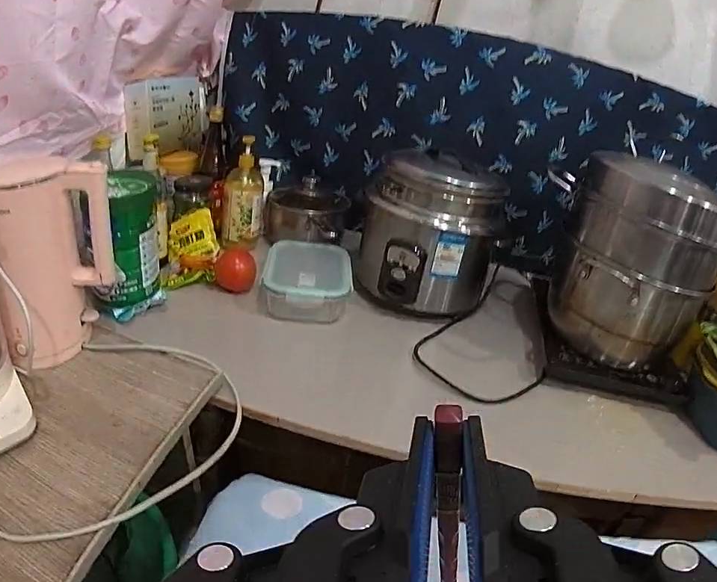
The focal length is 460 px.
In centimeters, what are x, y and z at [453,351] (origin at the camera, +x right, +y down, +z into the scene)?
(15.3, 9.8, 73.0)

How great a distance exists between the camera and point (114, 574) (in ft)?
1.70

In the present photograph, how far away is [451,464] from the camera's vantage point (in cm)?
11.4

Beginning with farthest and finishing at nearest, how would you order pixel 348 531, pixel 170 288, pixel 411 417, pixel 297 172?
pixel 297 172 > pixel 170 288 > pixel 411 417 > pixel 348 531

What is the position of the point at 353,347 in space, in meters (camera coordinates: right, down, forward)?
(-0.009, 0.086, 0.706)

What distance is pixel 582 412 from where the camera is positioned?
2.038 ft

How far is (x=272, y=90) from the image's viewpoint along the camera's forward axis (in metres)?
1.00

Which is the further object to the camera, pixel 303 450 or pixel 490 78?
pixel 490 78

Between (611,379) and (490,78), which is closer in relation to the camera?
(611,379)

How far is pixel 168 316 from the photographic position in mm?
702

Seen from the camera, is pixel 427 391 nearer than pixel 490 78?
Yes

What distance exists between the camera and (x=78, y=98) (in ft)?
2.04

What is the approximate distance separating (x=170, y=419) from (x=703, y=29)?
1309 mm

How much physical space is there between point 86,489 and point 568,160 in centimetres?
99.4

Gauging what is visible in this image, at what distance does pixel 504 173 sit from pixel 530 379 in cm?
47.0

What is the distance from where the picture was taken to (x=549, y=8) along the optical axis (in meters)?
0.84

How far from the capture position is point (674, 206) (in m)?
0.52

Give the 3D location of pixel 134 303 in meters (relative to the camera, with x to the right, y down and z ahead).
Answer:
(-0.358, 0.017, 0.670)

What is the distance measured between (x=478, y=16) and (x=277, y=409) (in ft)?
3.01

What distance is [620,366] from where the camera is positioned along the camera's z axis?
2.142 feet

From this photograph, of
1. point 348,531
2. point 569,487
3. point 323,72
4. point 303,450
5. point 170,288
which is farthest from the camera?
point 323,72

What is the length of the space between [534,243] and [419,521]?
1016 mm

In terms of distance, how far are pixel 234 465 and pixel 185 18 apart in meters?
0.88
